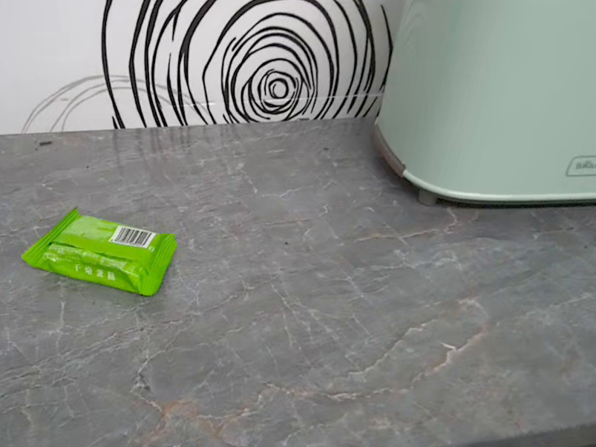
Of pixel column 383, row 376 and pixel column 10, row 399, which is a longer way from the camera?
pixel column 383, row 376

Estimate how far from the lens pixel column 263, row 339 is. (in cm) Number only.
27

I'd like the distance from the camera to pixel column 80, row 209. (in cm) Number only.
34

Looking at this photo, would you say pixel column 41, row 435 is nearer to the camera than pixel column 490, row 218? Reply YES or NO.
YES

